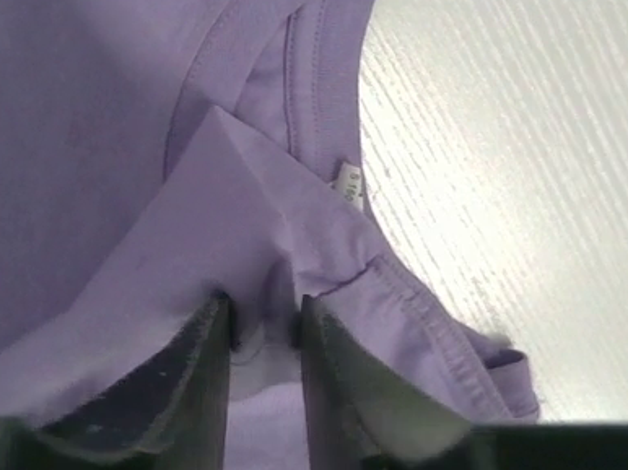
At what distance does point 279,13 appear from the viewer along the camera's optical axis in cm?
21.2

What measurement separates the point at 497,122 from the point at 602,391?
12.9 cm

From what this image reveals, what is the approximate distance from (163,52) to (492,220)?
0.446 feet

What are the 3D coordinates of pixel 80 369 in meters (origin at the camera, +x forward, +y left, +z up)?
(0.217, 0.082, -0.047)

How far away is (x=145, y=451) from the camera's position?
0.209 ft

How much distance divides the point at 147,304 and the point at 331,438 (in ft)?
0.364

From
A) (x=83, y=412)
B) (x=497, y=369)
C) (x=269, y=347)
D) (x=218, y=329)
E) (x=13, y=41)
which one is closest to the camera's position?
(x=83, y=412)

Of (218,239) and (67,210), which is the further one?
(67,210)

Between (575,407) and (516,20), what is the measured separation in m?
0.163

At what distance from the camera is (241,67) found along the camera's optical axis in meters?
0.214

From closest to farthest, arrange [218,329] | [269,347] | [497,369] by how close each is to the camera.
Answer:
[218,329]
[269,347]
[497,369]

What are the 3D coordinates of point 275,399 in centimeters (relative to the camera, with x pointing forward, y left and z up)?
(24.2, 1.5, -6.3)

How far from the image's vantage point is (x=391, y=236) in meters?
0.243

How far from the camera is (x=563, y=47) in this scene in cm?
23.5

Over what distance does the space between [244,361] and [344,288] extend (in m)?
0.071

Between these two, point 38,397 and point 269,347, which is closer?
point 269,347

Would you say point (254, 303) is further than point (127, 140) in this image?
No

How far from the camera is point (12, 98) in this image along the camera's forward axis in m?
0.204

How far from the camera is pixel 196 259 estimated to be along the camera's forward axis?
0.594 ft

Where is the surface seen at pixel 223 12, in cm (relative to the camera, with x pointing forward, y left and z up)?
(20.8, 3.0, 7.3)

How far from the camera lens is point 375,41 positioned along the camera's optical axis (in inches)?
8.77

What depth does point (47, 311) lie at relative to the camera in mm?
224

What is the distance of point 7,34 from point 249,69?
7.9cm
